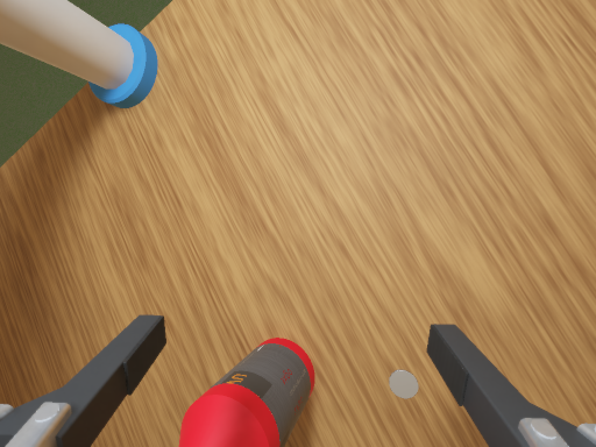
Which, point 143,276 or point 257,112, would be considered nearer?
point 257,112

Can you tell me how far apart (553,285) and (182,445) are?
0.930ft

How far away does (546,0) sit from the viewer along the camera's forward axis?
22.9 centimetres

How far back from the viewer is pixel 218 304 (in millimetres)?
321

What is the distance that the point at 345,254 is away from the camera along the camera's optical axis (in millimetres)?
278

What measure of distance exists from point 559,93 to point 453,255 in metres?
0.144

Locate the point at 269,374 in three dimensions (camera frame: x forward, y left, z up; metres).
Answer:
(0.233, 0.022, -0.117)

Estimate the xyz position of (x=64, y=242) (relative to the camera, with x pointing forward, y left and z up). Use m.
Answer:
(0.396, 0.308, -0.025)

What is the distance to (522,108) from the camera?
9.20 inches

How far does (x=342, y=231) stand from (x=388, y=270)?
0.053 metres

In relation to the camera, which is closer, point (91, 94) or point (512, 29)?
point (512, 29)

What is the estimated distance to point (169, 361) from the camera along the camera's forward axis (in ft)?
1.122

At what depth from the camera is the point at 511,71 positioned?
9.29 inches

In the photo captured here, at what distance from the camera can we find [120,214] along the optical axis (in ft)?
1.197

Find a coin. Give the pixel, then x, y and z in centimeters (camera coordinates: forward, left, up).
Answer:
[403, 383], at (26.0, -9.1, -13.9)

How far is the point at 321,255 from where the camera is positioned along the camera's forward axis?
285 mm

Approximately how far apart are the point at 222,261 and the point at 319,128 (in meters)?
0.168

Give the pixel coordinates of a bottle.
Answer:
(253,399)
